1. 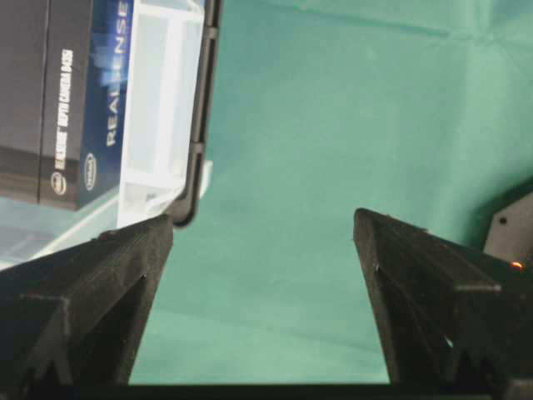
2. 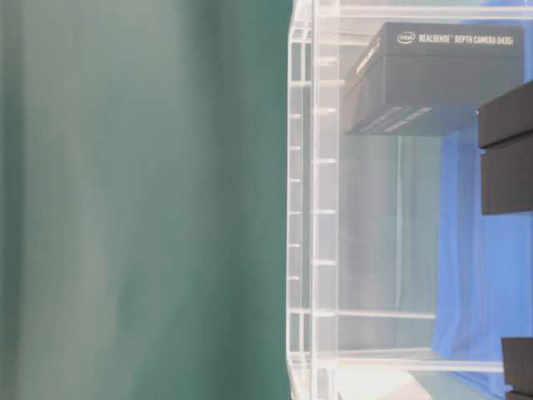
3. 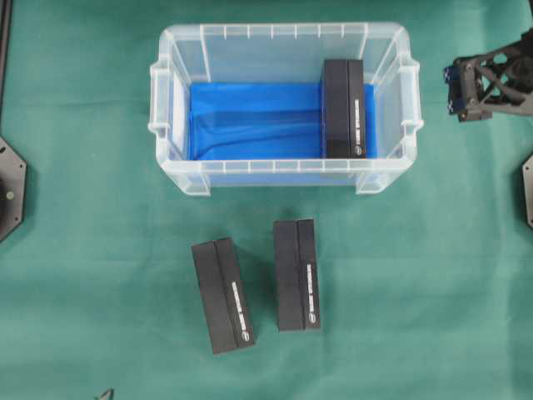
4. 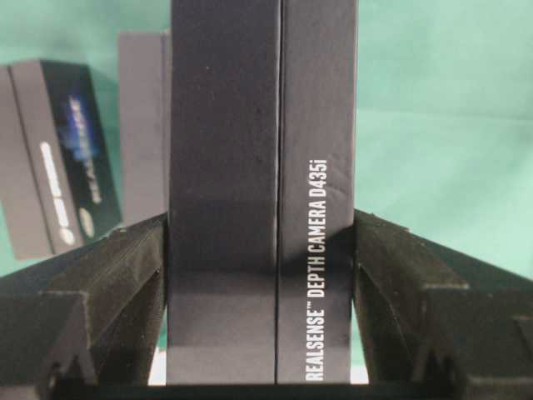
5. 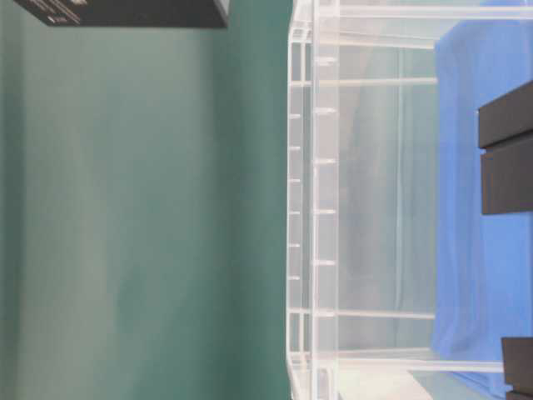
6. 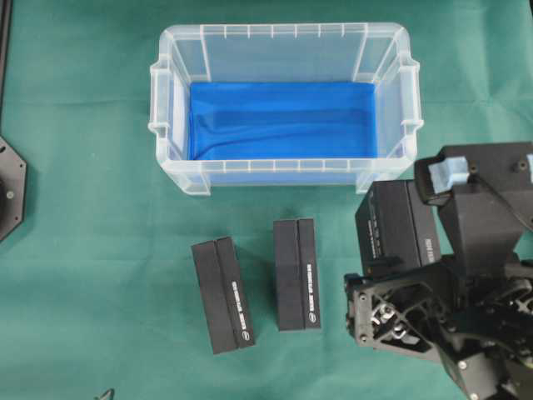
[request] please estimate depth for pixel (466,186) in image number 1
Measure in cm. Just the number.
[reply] 38.3
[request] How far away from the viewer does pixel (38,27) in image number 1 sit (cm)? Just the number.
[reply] 26.7
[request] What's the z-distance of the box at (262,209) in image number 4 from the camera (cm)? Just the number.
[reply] 12.9
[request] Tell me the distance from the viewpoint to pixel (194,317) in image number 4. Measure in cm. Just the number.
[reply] 12.8
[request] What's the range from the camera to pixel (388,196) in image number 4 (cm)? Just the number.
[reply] 46.5
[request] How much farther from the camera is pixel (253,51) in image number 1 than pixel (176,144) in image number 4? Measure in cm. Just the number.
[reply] 24.6
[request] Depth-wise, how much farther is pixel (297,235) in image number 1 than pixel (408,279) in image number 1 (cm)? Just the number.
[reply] 29.9
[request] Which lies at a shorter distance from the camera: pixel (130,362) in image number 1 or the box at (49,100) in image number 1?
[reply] pixel (130,362) in image number 1
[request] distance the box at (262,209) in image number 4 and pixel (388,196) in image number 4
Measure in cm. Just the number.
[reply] 35.2
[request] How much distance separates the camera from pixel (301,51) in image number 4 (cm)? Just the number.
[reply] 12.4
